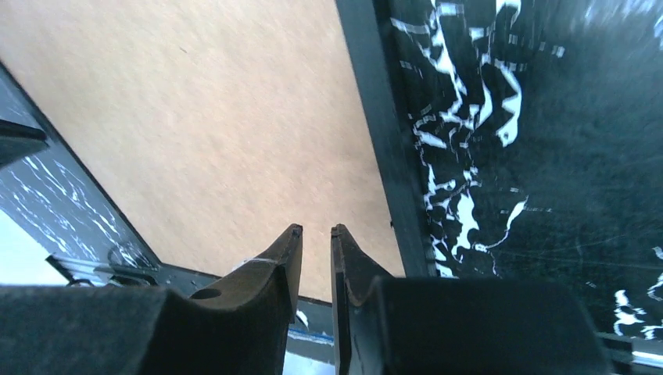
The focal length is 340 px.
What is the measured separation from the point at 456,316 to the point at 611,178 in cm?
14.7

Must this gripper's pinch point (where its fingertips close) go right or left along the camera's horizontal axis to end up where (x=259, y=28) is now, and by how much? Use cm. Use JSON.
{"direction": "left", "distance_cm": 2.6}

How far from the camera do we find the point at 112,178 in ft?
1.036

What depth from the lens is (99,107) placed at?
25.4cm

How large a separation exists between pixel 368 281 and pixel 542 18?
108 millimetres

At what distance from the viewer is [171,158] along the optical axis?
0.823 ft

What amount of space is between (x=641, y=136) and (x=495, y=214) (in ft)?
0.214

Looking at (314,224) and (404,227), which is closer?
(404,227)

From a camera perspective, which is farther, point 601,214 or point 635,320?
point 635,320

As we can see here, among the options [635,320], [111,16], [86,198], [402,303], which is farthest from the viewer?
[86,198]

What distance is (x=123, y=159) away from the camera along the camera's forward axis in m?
0.285

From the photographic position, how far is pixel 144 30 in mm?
189

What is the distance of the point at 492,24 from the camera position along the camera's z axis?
0.122 metres

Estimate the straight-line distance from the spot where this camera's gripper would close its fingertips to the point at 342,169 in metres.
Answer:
0.048

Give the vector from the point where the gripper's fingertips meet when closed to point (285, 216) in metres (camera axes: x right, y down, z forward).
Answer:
(-0.024, 0.000, 0.084)

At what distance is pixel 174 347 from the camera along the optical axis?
1.63 inches

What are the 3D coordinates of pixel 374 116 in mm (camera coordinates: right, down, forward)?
(19, -34, 153)

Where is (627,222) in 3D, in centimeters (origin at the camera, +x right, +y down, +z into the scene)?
(12.7, 1.3, 14.4)

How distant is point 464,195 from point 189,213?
0.226 m

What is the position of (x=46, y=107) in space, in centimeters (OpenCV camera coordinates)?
(-24.8, -7.3, 29.1)

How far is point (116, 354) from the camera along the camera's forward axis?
0.030 metres

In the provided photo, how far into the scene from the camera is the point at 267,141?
0.195 metres

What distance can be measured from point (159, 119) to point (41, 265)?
28.50 inches

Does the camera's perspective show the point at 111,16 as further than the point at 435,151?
Yes

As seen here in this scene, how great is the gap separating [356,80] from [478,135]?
5.9cm

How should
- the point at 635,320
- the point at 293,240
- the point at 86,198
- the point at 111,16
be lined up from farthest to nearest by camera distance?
the point at 86,198, the point at 111,16, the point at 635,320, the point at 293,240

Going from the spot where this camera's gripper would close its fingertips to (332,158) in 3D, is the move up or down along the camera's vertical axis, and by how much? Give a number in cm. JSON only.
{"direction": "up", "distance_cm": 3.5}
